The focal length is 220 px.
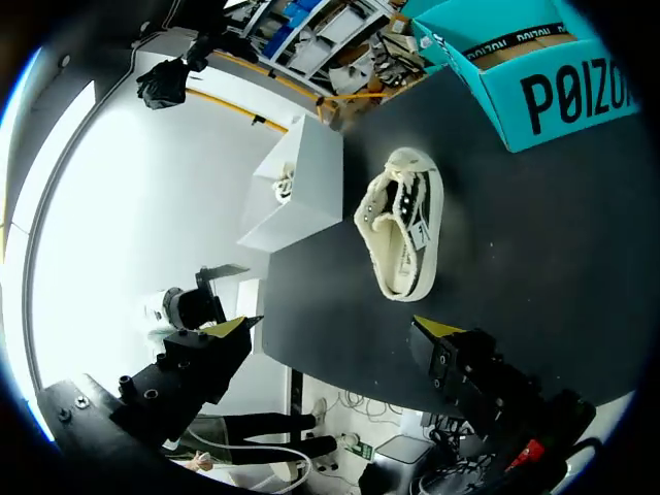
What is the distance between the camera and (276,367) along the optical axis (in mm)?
1594

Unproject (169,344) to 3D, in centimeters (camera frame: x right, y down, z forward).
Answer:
(-6.2, 3.9, 6.0)

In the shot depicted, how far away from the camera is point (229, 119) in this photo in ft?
5.308

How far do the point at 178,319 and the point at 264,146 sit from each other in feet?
6.195

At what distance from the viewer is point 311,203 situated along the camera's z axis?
0.455 meters

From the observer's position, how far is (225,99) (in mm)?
1701

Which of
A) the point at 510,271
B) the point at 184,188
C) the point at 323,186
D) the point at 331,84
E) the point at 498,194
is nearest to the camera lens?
the point at 510,271

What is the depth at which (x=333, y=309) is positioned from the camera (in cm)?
45.2

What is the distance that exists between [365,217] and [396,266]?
89mm

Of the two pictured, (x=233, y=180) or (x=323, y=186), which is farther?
(x=233, y=180)

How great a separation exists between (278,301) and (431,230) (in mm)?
513

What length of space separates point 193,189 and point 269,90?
1236mm

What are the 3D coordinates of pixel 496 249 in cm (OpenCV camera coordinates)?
(22.0, 0.5, 22.8)

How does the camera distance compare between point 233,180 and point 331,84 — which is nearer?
point 233,180

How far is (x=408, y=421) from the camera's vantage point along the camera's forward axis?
0.803m

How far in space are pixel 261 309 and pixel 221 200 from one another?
94.1cm

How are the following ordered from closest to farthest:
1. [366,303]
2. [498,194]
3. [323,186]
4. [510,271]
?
[510,271], [498,194], [366,303], [323,186]

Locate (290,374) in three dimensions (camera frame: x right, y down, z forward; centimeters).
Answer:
(-35.1, 111.0, 160.6)

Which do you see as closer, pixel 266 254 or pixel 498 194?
pixel 498 194

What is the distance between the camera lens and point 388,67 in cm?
121.7

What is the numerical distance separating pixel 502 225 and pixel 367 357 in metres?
0.308

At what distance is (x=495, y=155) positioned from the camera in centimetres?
24.2

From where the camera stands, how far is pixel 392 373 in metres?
0.302
